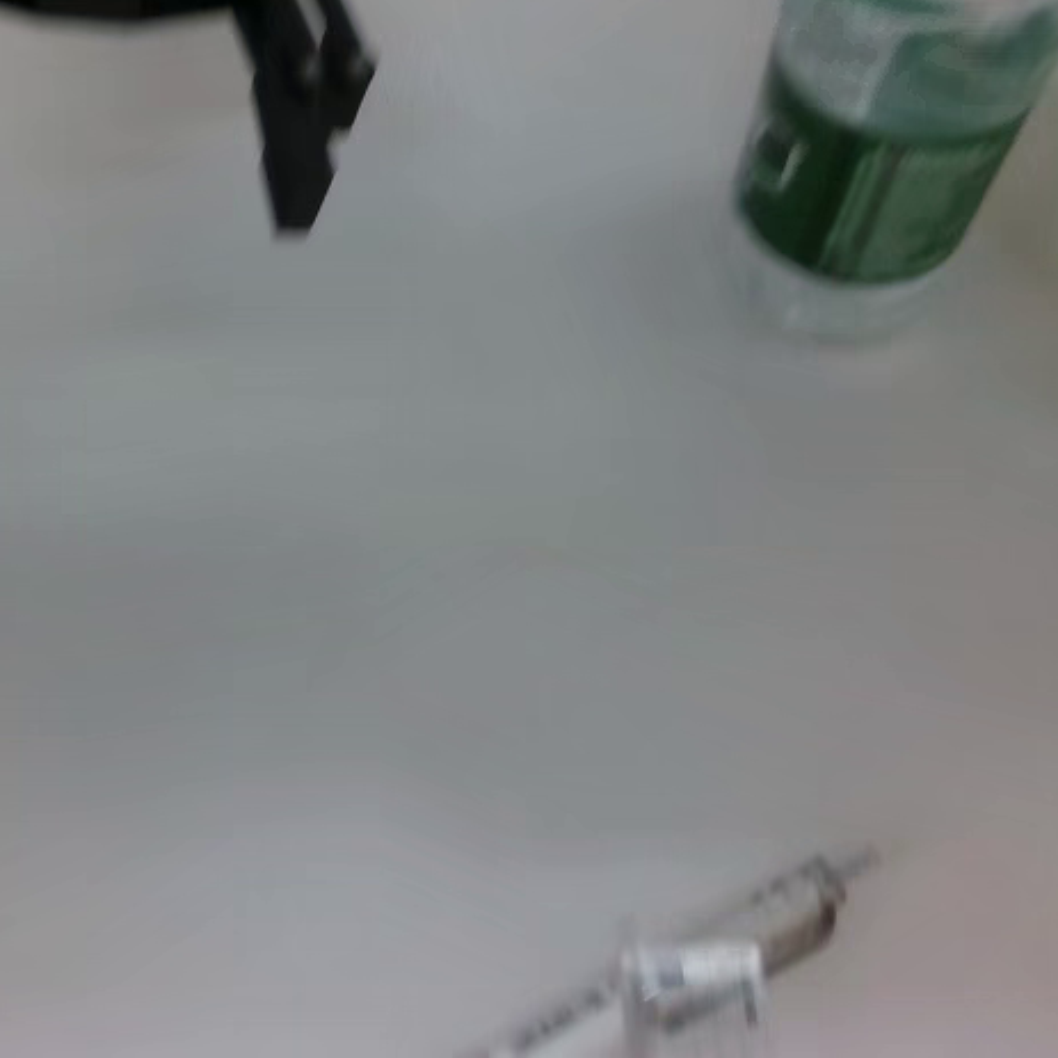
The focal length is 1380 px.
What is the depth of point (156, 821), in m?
0.310
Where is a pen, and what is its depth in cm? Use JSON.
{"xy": [796, 915], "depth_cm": 29.0}
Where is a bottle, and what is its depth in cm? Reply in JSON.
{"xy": [883, 145], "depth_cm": 30.7}
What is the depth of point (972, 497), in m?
0.346
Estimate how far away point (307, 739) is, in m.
0.319
